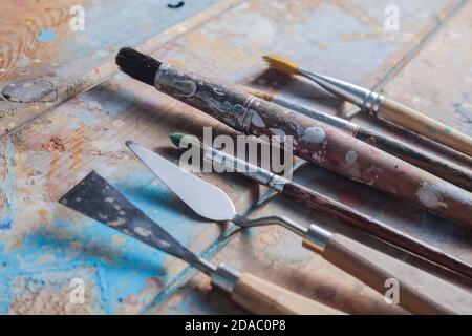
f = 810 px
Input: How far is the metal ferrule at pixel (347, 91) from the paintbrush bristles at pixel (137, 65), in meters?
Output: 0.107
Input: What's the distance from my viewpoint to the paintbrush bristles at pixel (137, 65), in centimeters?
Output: 39.6
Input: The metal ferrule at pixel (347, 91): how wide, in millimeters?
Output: 9
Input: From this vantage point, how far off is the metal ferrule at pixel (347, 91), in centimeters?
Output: 41.3
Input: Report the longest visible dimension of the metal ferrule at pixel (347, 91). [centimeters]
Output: 4.5
